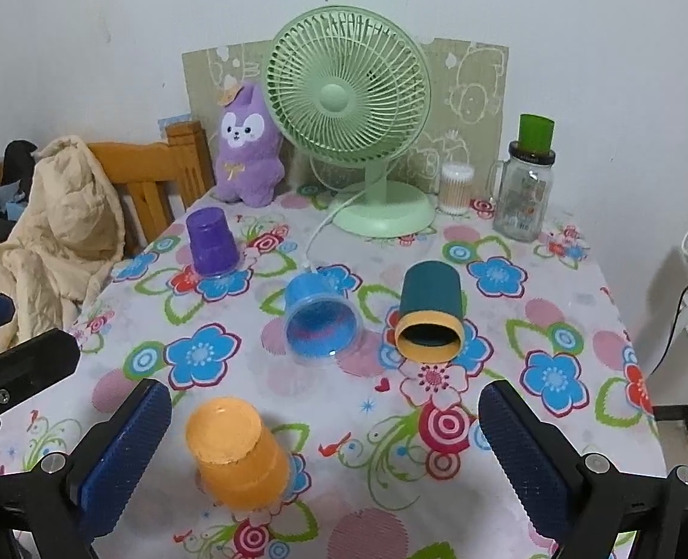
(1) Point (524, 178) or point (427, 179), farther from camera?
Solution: It's point (427, 179).
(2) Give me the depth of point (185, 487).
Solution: Roughly 25.4 cm.
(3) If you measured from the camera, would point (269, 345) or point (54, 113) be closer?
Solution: The nearer one is point (269, 345).
